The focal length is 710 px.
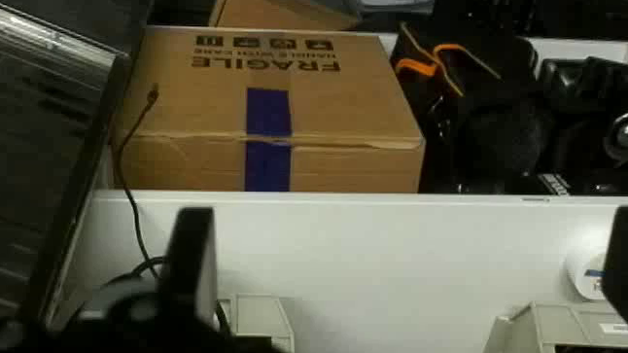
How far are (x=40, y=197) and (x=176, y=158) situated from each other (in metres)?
0.228

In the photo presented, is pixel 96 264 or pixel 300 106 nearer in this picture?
pixel 96 264

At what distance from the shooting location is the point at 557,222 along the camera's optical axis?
0.729 meters

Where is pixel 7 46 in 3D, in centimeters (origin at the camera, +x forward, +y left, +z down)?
(72.2, 31.1, -13.2)

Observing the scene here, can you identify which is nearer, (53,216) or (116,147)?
(53,216)

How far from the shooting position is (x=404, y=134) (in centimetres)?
81.4

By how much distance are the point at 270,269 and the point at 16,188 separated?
273mm

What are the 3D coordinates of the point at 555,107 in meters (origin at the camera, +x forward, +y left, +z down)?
(0.957, -0.320, -0.091)

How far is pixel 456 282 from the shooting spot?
755mm

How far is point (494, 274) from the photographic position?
753mm

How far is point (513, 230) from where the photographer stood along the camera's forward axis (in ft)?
2.387

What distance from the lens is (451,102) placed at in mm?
886

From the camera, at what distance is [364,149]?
0.788 metres

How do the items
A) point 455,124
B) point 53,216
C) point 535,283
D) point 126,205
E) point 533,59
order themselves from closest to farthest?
point 53,216 < point 126,205 < point 535,283 < point 455,124 < point 533,59

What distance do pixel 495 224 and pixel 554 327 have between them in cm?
12.4

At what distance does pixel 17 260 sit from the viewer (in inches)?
18.81

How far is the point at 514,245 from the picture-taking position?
2.418 ft

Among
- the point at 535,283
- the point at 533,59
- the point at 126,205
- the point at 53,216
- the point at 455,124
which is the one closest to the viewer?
the point at 53,216

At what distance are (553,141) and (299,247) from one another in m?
0.459

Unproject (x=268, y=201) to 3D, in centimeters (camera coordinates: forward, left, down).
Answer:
(68.8, 4.4, 2.5)

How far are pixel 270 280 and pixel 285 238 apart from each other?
0.053m

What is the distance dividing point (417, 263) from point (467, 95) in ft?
0.796

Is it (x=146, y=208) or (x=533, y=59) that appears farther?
(x=533, y=59)
